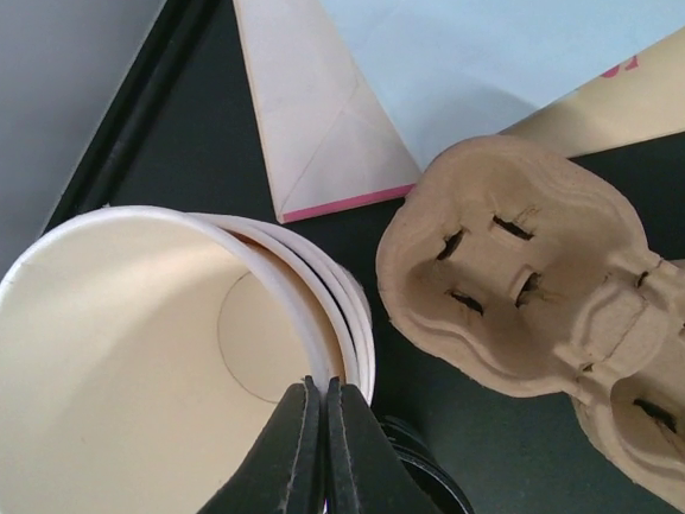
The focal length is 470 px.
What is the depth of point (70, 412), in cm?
13.3
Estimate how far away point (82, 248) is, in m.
0.114
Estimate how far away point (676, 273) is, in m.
0.197
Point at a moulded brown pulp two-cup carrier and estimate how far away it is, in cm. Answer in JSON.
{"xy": [521, 273], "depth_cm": 24.1}
